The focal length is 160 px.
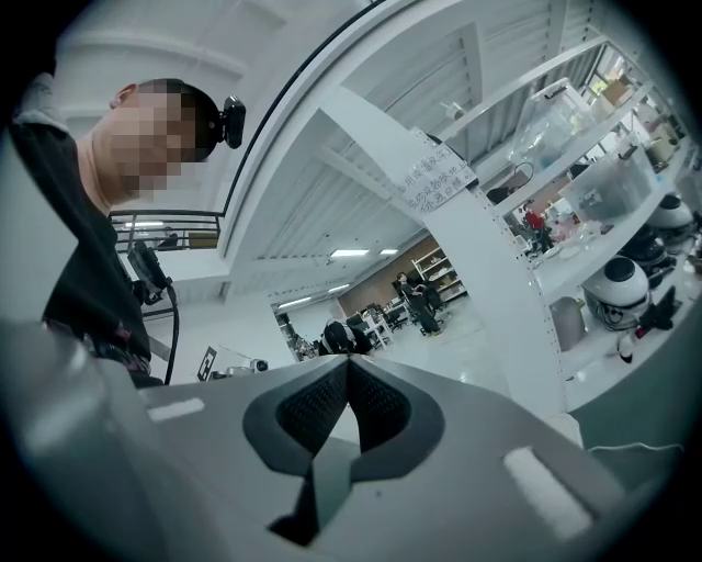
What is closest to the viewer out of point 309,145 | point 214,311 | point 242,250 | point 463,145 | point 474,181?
point 474,181

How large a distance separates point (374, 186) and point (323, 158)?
1111mm

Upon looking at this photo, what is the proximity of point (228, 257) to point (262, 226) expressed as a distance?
0.89m

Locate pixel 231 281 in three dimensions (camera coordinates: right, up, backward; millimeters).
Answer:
(-2144, -37, -2606)

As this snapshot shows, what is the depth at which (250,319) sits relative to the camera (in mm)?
3475

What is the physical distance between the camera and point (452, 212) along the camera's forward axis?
54.7 cm

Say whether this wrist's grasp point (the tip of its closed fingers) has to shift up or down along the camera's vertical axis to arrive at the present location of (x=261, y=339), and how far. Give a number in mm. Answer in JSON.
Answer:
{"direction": "down", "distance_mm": 1341}

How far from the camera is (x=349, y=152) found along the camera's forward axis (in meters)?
1.72

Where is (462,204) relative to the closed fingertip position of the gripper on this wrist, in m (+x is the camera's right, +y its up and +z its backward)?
(0.424, 0.334, -0.416)

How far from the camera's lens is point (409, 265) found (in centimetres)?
462.5

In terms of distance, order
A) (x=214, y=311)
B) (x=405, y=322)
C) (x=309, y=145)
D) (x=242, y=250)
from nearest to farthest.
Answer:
(x=309, y=145), (x=242, y=250), (x=214, y=311), (x=405, y=322)

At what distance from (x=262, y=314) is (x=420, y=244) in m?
4.60

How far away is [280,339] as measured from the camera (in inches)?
147.33

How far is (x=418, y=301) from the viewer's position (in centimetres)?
352.3

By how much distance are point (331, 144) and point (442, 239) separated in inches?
68.00

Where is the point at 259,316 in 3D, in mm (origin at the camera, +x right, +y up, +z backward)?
(-2221, -900, -3662)

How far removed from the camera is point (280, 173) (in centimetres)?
127.4

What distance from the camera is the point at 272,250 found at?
9.019ft

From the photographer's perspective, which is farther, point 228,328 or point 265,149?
point 228,328

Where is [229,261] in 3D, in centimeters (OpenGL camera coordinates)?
(-181.3, 26.5, -214.6)

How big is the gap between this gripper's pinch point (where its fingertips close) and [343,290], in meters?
5.11

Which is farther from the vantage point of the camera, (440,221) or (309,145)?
(309,145)

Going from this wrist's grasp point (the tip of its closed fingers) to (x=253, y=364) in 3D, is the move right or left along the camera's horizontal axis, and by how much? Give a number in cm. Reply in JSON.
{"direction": "left", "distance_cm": 13.9}

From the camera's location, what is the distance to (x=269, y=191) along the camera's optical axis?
1.39 m

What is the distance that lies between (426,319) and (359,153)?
3.42 metres

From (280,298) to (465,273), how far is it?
4.54 metres

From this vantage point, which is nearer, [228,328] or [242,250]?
[242,250]
